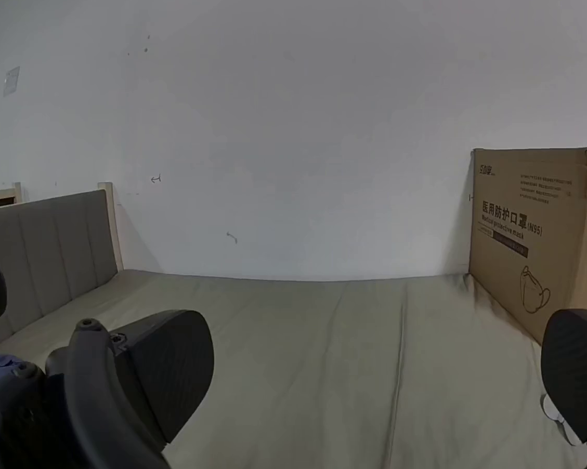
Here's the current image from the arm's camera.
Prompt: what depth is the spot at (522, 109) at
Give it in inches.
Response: Roughly 32.3 inches.

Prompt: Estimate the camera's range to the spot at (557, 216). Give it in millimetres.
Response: Maybe 480 millimetres.

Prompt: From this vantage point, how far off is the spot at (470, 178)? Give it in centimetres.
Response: The camera is 94.3 centimetres from the spot at (470, 178).

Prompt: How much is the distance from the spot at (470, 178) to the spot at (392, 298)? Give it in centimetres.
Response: Roughly 53.5 centimetres.

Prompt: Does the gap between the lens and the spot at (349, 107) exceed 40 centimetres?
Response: yep

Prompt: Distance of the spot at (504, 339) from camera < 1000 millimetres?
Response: yep

